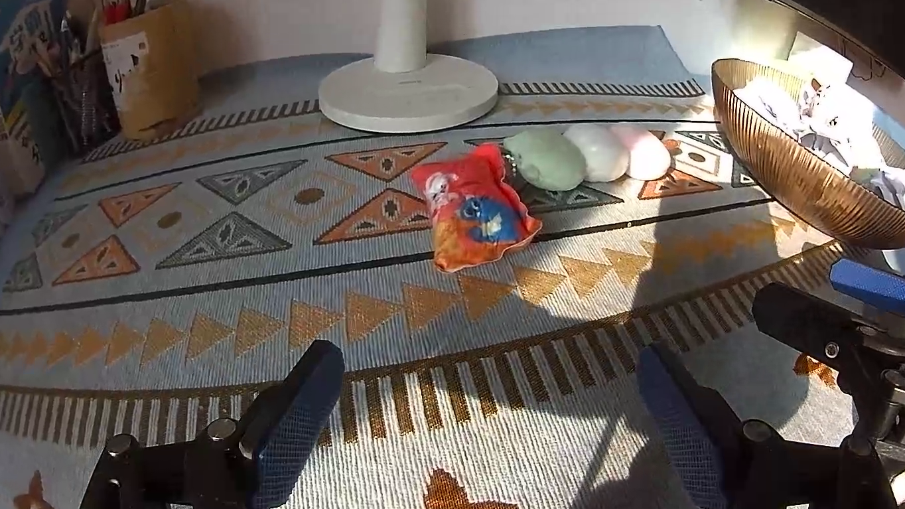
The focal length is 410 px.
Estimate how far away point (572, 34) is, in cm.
43.0
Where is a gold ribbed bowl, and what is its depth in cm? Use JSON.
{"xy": [797, 174], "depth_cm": 20.5}
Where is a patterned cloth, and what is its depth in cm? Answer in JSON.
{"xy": [424, 322], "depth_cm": 16.9}
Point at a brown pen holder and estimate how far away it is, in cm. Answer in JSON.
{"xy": [152, 73], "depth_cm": 24.0}
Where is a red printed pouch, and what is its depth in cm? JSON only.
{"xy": [481, 207], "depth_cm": 19.5}
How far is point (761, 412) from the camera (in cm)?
13.9
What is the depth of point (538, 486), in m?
0.12
